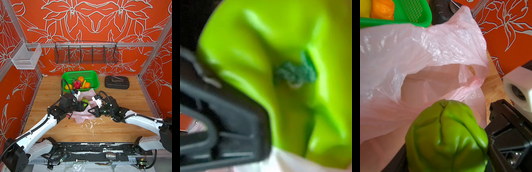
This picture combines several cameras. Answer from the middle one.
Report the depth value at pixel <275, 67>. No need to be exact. about 7 centimetres
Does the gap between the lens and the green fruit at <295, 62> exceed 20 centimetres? nope
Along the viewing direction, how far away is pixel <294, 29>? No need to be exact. about 7 centimetres
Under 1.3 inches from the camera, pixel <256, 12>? nope
